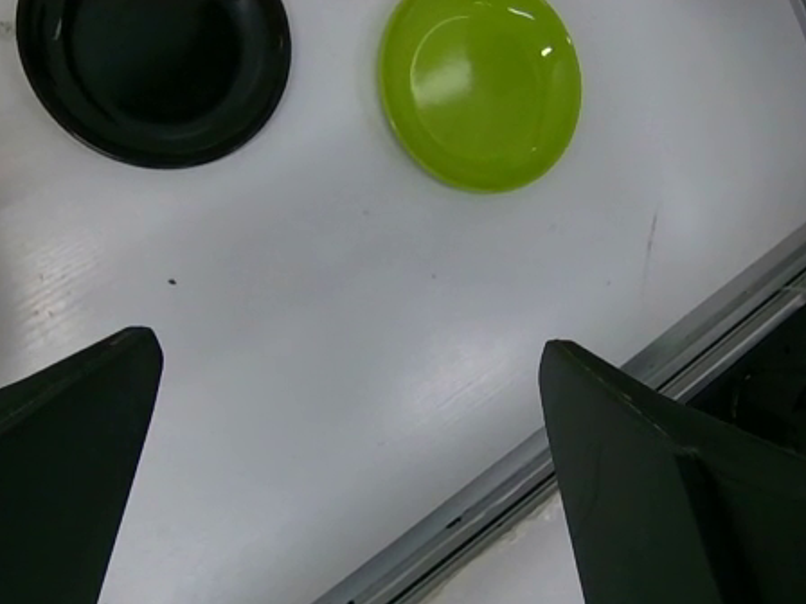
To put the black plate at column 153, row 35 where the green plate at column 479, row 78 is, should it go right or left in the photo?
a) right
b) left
a
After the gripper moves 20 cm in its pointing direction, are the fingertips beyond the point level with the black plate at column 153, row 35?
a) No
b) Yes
a
